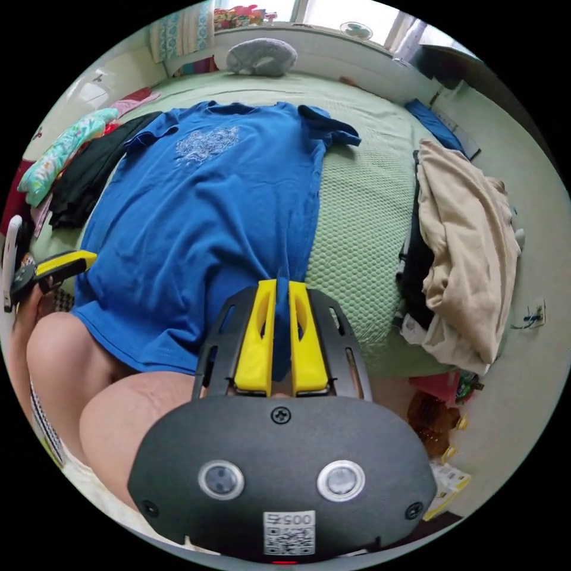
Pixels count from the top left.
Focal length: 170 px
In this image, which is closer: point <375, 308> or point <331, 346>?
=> point <331, 346>
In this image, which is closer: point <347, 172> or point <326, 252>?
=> point <326, 252>
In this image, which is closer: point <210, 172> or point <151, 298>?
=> point <151, 298>
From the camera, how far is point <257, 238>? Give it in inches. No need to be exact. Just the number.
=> 7
